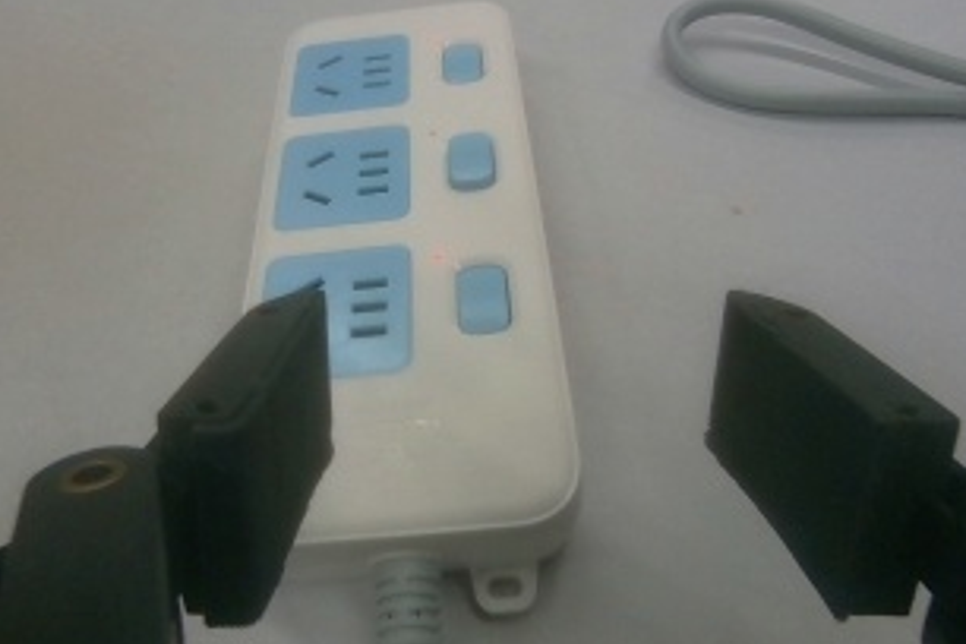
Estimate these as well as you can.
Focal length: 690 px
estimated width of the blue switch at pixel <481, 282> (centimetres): 1
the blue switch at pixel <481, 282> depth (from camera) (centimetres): 15
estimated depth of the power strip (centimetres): 17
